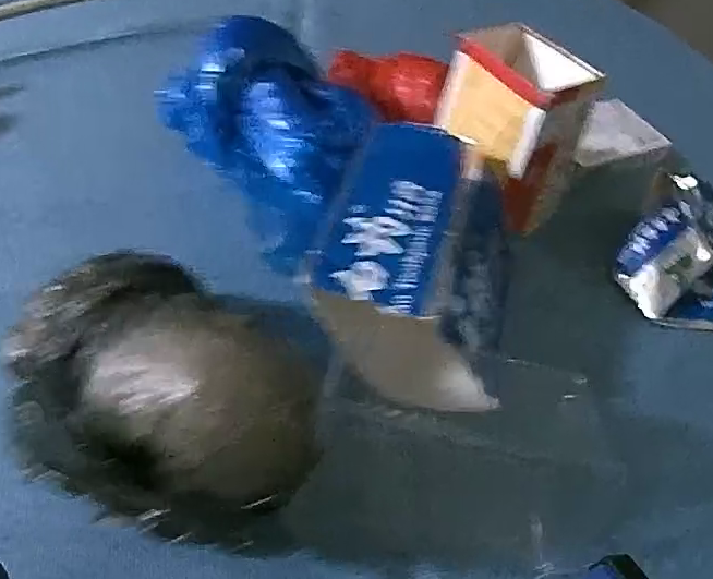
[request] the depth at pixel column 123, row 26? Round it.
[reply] About 39 cm.
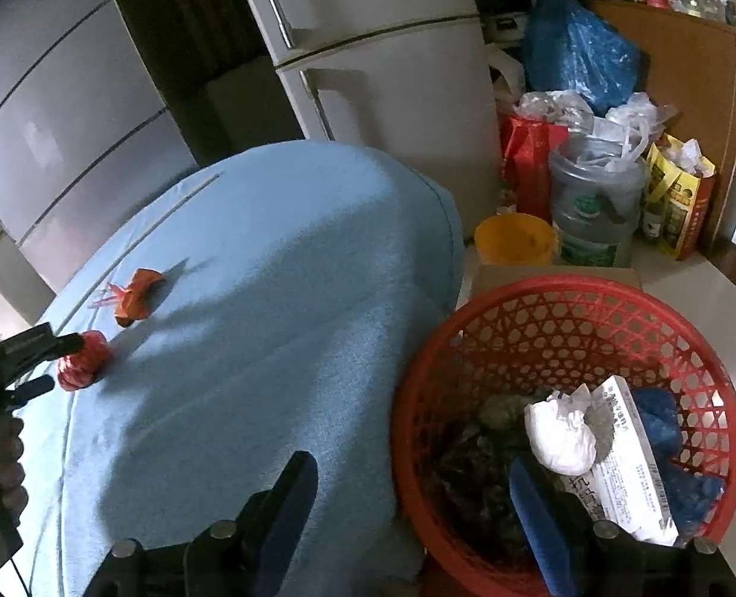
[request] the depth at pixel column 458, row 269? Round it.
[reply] About 34 cm.
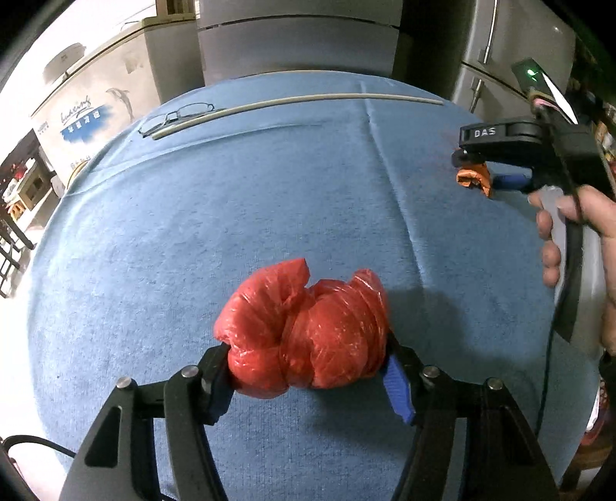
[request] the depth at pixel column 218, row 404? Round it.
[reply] About 7 cm.
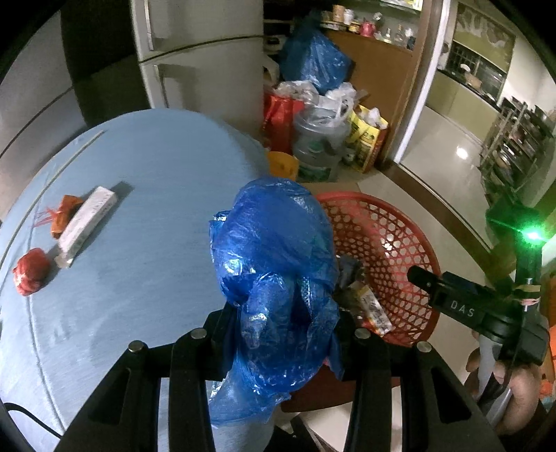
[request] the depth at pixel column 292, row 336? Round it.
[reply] About 8 cm.
